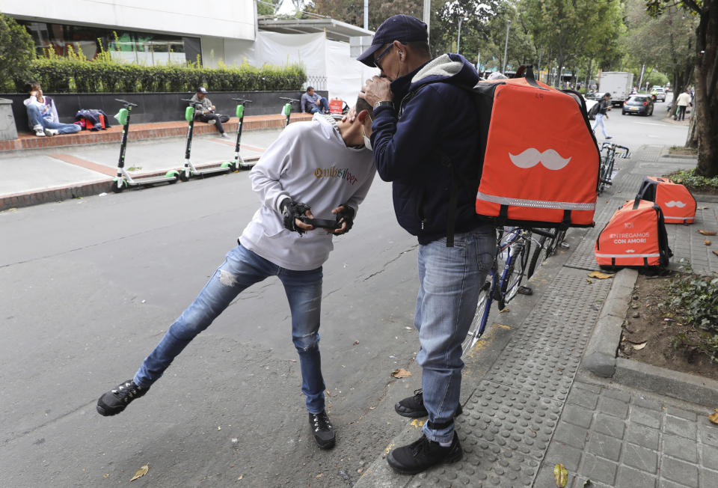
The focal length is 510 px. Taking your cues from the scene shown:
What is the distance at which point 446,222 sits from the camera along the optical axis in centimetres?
222

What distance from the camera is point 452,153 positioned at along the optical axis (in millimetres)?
2164

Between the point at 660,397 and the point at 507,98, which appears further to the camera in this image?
the point at 660,397

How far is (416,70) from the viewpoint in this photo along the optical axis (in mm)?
2252

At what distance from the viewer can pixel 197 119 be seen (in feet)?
52.6

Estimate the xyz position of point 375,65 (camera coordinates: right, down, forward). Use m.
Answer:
(0.08, -0.84, 2.40)

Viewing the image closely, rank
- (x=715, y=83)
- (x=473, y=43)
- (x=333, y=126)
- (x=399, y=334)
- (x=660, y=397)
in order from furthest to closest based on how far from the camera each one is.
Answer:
(x=473, y=43), (x=715, y=83), (x=399, y=334), (x=660, y=397), (x=333, y=126)

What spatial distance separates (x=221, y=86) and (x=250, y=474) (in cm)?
1710

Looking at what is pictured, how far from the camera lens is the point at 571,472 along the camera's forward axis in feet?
7.99

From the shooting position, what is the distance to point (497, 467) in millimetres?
2486

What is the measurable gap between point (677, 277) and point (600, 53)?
57.1m

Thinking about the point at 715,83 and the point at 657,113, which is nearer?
the point at 715,83

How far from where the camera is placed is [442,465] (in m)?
2.50

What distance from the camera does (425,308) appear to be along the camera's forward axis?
2.37 m

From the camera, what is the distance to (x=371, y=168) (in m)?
2.76

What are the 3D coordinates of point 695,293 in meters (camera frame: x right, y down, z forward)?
(2.48, 0.37, 3.77)

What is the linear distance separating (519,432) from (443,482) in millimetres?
583

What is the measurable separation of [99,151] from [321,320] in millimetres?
10374

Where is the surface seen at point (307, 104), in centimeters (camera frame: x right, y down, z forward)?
(-203, -554, 2034)

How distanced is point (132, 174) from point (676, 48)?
108ft

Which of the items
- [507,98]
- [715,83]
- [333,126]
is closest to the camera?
[507,98]

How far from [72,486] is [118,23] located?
18.8m

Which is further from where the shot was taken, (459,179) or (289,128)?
(289,128)
